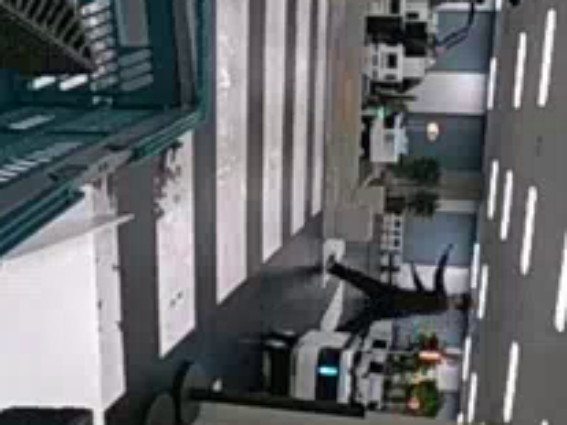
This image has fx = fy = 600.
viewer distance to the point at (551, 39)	7.56 m
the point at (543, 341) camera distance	6.72 m
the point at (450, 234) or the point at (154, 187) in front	the point at (154, 187)
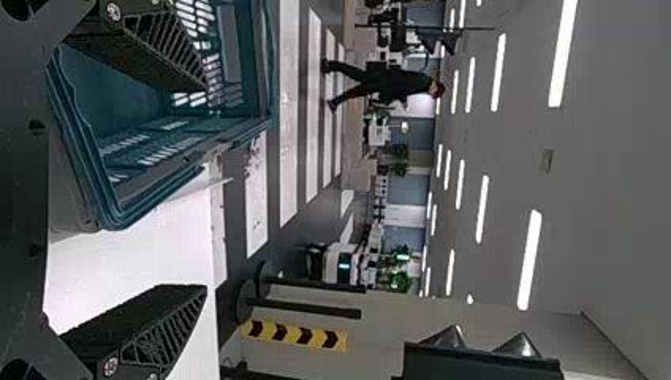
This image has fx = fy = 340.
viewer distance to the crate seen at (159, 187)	0.25 m
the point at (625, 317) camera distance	2.34 m
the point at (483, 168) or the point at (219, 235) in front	the point at (219, 235)
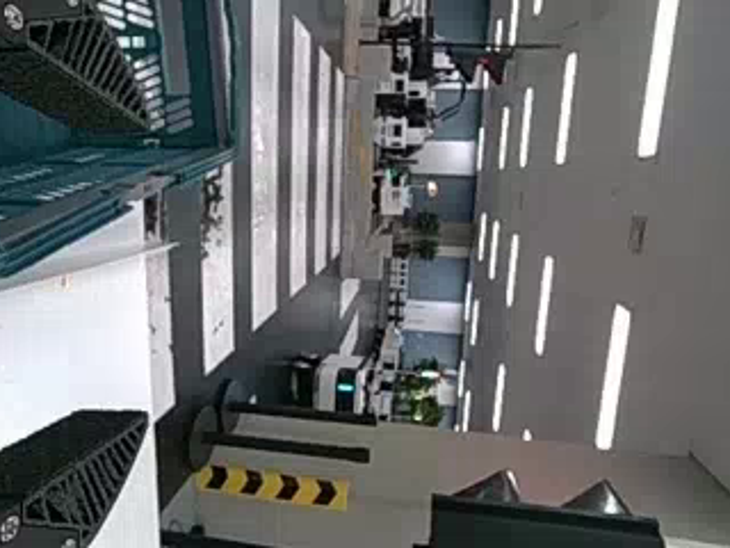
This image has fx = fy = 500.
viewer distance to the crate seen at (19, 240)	0.21 m
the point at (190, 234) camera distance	2.27 m
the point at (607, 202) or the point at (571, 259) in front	the point at (607, 202)
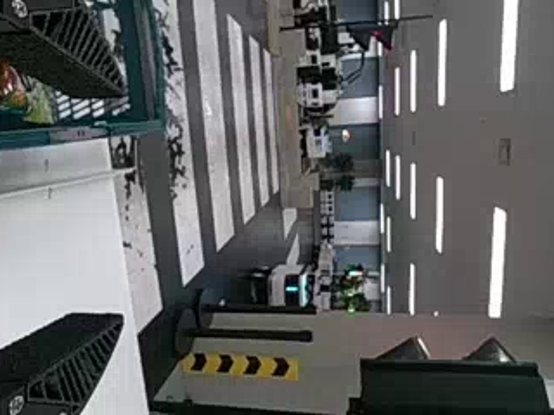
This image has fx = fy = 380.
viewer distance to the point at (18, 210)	0.42 m
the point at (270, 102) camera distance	5.98 m
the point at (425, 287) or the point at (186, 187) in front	the point at (186, 187)
